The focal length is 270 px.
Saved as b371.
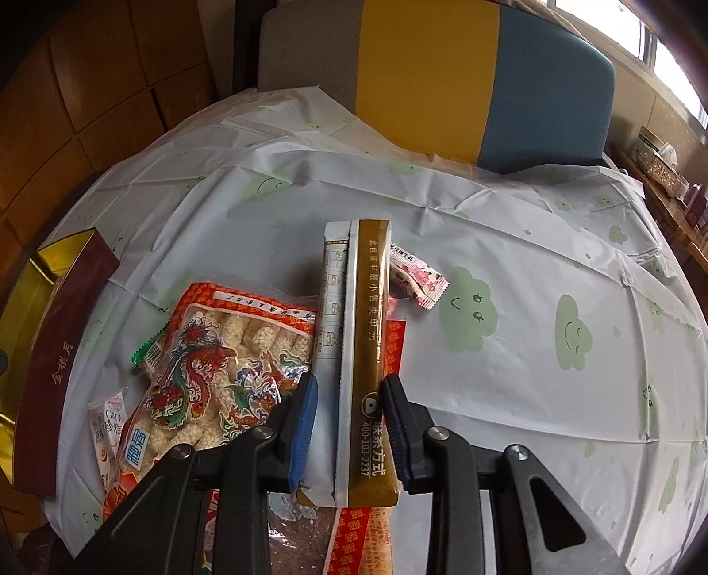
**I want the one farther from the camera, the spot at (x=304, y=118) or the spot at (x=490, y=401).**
The spot at (x=304, y=118).

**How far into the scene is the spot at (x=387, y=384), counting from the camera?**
0.109 m.

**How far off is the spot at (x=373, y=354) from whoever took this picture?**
0.120 m.

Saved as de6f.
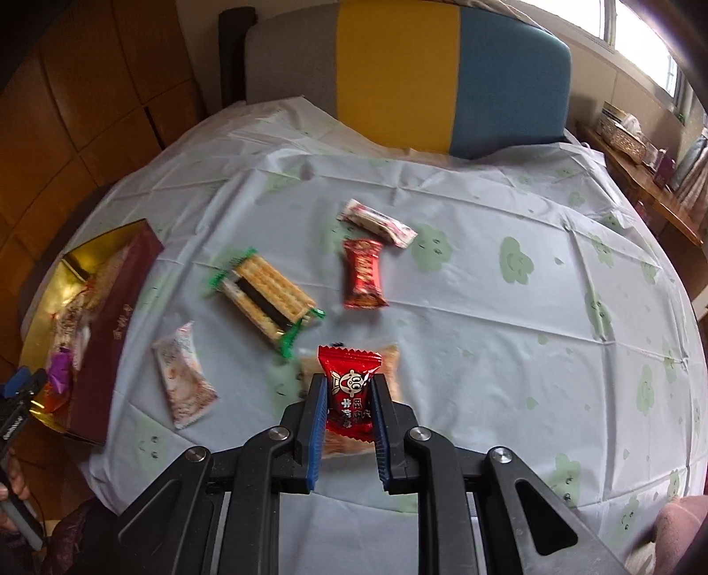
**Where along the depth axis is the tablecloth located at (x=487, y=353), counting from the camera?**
0.206 m.

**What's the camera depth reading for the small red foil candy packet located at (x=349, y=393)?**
0.114 m.

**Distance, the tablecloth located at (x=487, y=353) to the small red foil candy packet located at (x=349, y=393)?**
0.149 m.

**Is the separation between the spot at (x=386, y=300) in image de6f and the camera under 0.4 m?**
Yes.

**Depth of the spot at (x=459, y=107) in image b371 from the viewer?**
0.533 m.

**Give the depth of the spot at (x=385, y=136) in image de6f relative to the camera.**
0.747 m.

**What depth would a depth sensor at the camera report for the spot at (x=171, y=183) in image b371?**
0.291 m.

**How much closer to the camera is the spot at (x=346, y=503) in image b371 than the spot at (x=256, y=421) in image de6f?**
0.096 m.

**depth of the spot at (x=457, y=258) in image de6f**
0.258 m.

